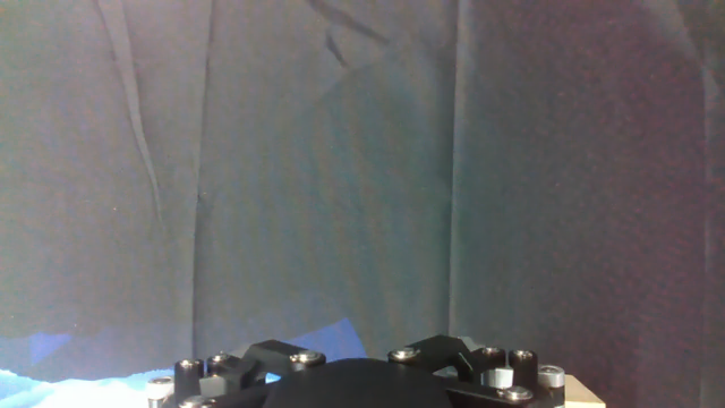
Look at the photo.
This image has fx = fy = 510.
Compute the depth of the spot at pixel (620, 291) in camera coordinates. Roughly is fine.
That's 42 cm.

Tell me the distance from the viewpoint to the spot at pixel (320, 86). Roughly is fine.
42 cm, roughly.

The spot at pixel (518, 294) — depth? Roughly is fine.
That's 42 cm.

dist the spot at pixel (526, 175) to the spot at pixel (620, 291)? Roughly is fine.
approx 12 cm

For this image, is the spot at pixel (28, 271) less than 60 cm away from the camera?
Yes

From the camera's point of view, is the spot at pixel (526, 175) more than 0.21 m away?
Yes

